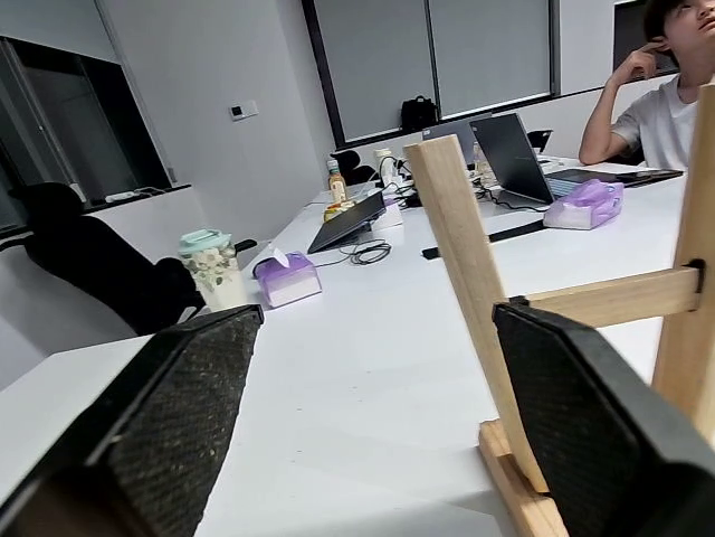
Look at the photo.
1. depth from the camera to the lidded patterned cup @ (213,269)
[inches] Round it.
21
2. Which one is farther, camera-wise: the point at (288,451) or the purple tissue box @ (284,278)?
purple tissue box @ (284,278)
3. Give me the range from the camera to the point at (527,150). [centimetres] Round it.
76
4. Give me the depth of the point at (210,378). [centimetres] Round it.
7
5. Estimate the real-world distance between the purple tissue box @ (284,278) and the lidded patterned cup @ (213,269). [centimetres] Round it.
11
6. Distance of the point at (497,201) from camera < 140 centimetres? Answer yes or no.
yes
